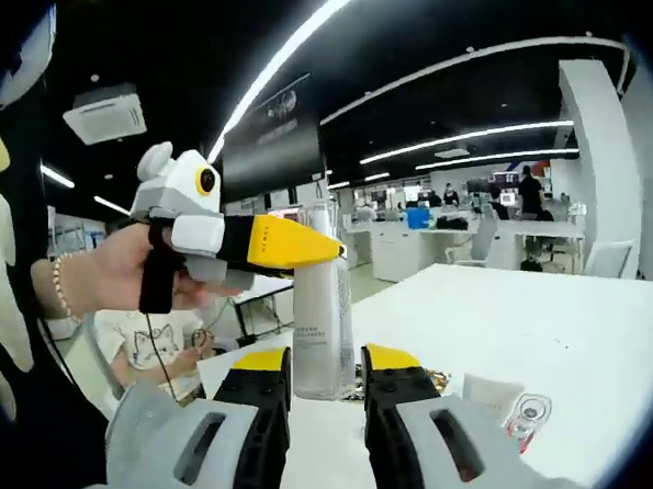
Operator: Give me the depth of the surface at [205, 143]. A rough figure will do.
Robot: The surface at [205, 143] sits about 3.3 meters away.
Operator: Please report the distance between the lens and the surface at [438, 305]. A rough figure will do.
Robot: It's roughly 0.7 meters from the lens.
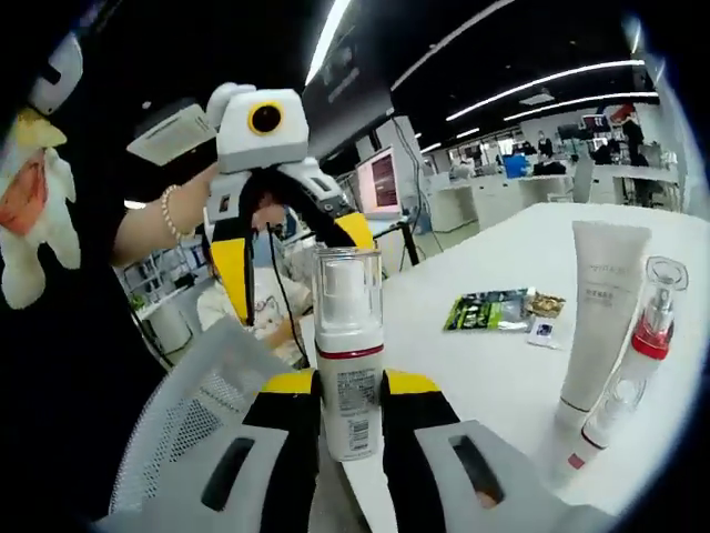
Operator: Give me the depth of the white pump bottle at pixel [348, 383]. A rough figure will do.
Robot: The white pump bottle at pixel [348, 383] sits about 0.1 meters away.
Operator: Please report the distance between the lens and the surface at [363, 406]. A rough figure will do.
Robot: It's roughly 0.1 meters from the lens.
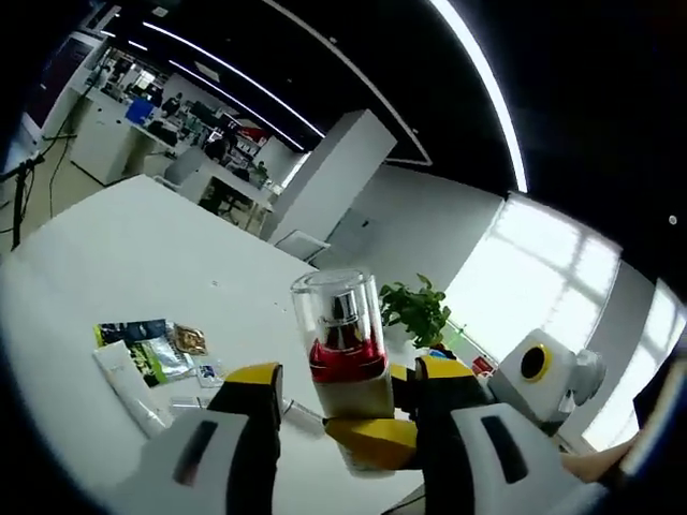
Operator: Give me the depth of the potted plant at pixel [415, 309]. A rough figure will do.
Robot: The potted plant at pixel [415, 309] sits about 1.0 meters away.
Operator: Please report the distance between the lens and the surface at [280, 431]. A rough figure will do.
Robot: It's roughly 0.3 meters from the lens.
